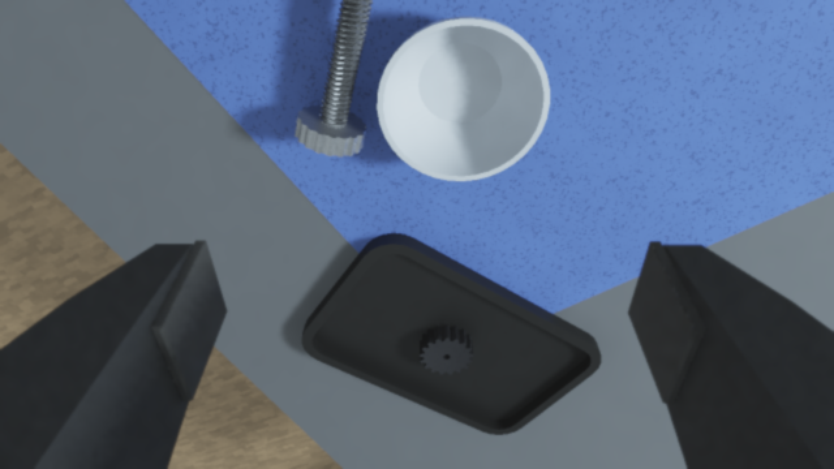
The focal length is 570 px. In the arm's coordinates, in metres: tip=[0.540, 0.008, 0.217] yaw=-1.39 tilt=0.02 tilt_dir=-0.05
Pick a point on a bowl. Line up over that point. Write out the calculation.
Bowl: at (463, 99)
Going straight down, the gripper lands: above the image
Error right in the image ≈ 0.022 m
Error up in the image ≈ -0.069 m
Image right, in the arm's axes = (cos(yaw), sin(yaw)) = (cos(-1.39), sin(-1.39)) = (0.180, -0.984)
Image up, in the arm's axes = (-sin(yaw), cos(yaw)) = (0.984, 0.180)
Move = error right × image right + error up × image up = 0.022 × (0.180, -0.984) + (-0.069) × (0.984, 0.180) = (-0.064, -0.034) m
New position = tip + move = (0.540, 0.008) + (-0.064, -0.034) = (0.476, -0.026) m
Length of the move = √((-0.064)² + (-0.034)²) = 0.072 m
Lined up already (within 0.02 m)? 0.072 ≥ 0.02, so no
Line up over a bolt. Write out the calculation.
Bolt: at (332, 116)
Going straight down, the gripper lands: above the image
Error right in the image ≈ -0.049 m
Error up in the image ≈ -0.068 m
Image right, in the arm's axes = (cos(yaw), sin(yaw)) = (cos(-1.39), sin(-1.39)) = (0.180, -0.984)
Image up, in the arm's axes = (-sin(yaw), cos(yaw)) = (0.984, 0.180)
Move = error right × image right + error up × image up = -0.049 × (0.180, -0.984) + (-0.068) × (0.984, 0.180) = (-0.076, 0.036) m
New position = tip + move = (0.540, 0.008) + (-0.076, 0.036) = (0.464, 0.044) m
Length of the move = √((-0.076)² + 0.036²) = 0.084 m
Lined up already (within 0.02 m)? 0.084 ≥ 0.02, so no
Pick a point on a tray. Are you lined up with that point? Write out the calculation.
Tray: at (442, 292)
Going straight down, the gripper lands: above the image
Error right in the image ≈ 0.012 m
Error up in the image ≈ -0.216 m
Image right, in the arm's axes = (cos(yaw), sin(yaw)) = (cos(-1.39), sin(-1.39)) = (0.180, -0.984)
Image up, in the arm's axes = (-sin(yaw), cos(yaw)) = (0.984, 0.180)
Move = error right × image right + error up × image up = 0.012 × (0.180, -0.984) + (-0.216) × (0.984, 0.180) = (-0.210, -0.051) m
New position = tip + move = (0.540, 0.008) + (-0.210, -0.051) = (0.330, -0.043) m
Length of the move = √((-0.210)² + (-0.051)²) = 0.216 m
Lined up (within 0.02 m)? 0.216 ≥ 0.02, so no
